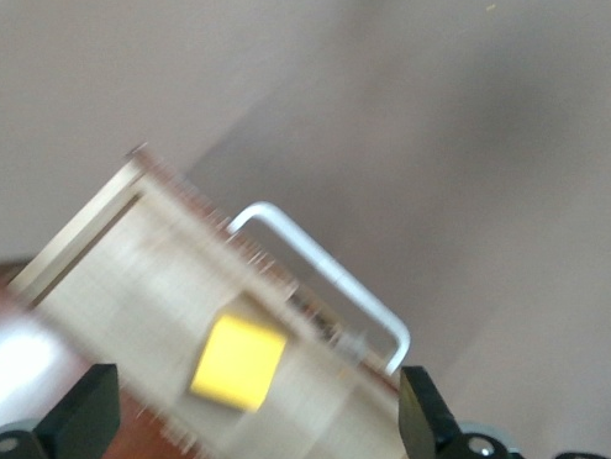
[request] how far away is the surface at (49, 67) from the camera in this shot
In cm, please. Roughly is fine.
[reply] 47 centimetres
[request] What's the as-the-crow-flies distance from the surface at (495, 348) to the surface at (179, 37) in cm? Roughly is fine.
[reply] 49 centimetres
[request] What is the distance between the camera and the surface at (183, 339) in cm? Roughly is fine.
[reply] 36 centimetres
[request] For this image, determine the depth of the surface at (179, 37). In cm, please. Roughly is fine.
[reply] 49 centimetres
